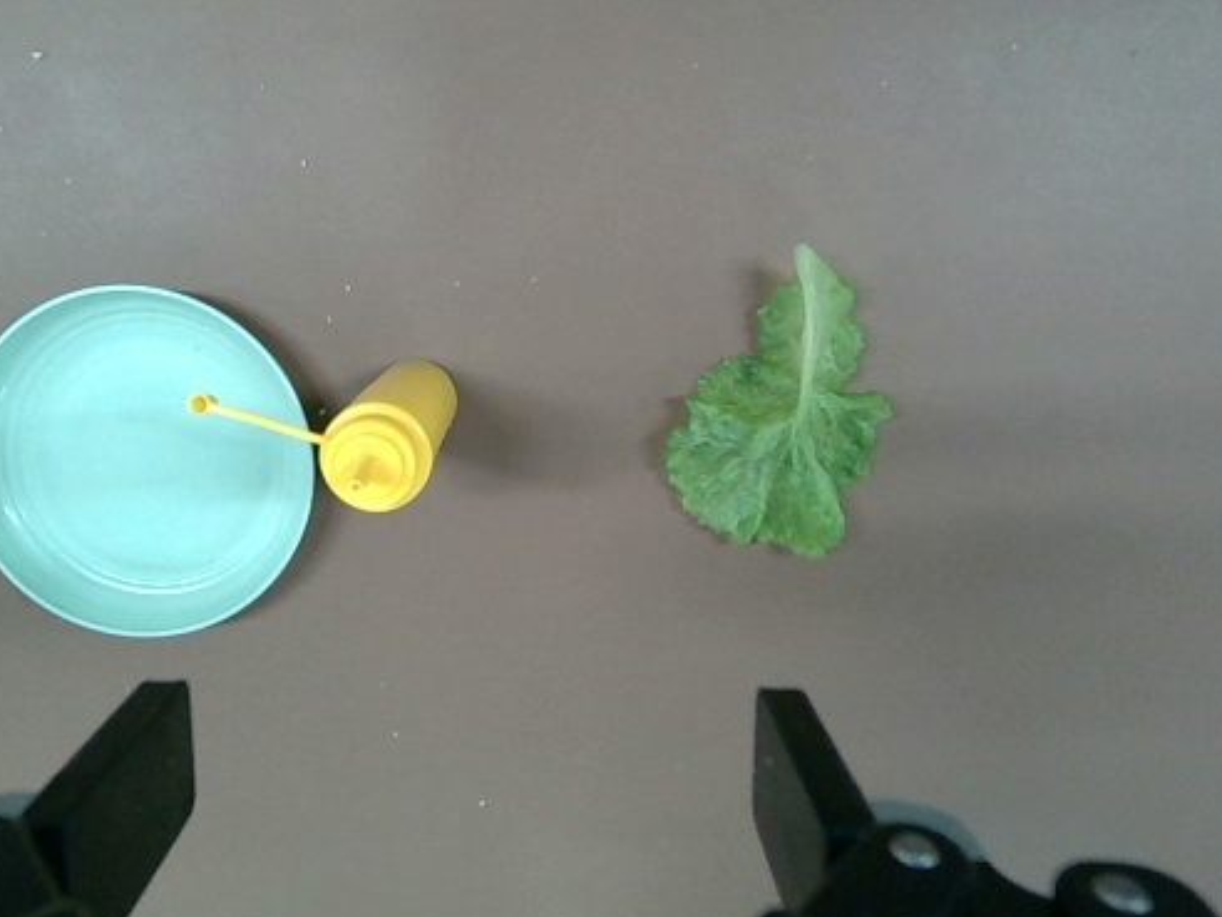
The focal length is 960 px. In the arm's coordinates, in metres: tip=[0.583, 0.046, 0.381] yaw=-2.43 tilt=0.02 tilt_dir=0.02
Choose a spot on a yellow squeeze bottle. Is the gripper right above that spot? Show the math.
Yellow squeeze bottle: pixel (381, 441)
Where the gripper would land: (532, 396)
Error right in the image ≈ -0.058 m
Error up in the image ≈ 0.003 m
Image right, in the arm's axes = (cos(yaw), sin(yaw)) = (cos(-2.43), sin(-2.43)) = (-0.757, -0.653)
Image up, in the arm's axes = (-sin(yaw), cos(yaw)) = (0.653, -0.757)
Move = error right × image right + error up × image up = -0.058 × (-0.757, -0.653) + 0.003 × (0.653, -0.757) = (0.046, 0.036) m
New position = tip + move = (0.583, 0.046) + (0.046, 0.036) = (0.629, 0.082) m
Distance to move = √(0.046² + 0.036²) = 0.058 m
Lined up (within 0.02 m)? 0.058 ≥ 0.02, so no
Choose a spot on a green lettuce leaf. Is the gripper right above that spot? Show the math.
Green lettuce leaf: pixel (768, 453)
Where the gripper would land: (532, 396)
Error right in the image ≈ 0.130 m
Error up in the image ≈ -0.030 m
Image right, in the arm's axes = (cos(yaw), sin(yaw)) = (cos(-2.43), sin(-2.43)) = (-0.757, -0.653)
Image up, in the arm's axes = (-sin(yaw), cos(yaw)) = (0.653, -0.757)
Move = error right × image right + error up × image up = 0.130 × (-0.757, -0.653) + (-0.030) × (0.653, -0.757) = (-0.118, -0.062) m
New position = tip + move = (0.583, 0.046) + (-0.118, -0.062) = (0.465, -0.016) m
Distance to move = √((-0.118)² + (-0.062)²) = 0.133 m
Lined up (within 0.02 m)? 0.133 ≥ 0.02, so no
